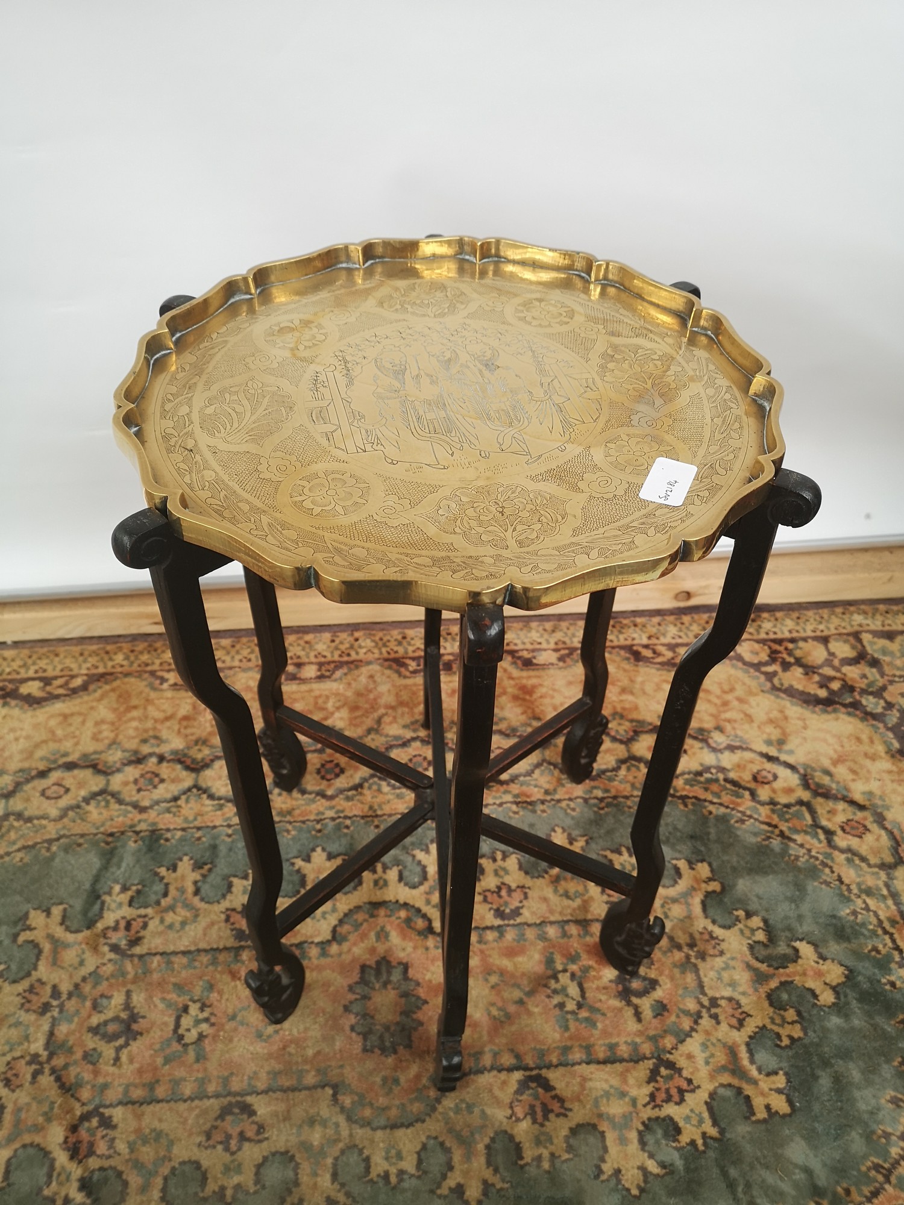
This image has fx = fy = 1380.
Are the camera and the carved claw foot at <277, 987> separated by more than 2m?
No

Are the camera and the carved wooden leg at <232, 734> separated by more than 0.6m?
Yes

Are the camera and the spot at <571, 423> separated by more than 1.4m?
No

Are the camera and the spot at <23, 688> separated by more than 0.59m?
Yes

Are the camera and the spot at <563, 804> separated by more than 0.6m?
Yes

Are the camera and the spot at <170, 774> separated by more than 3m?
No

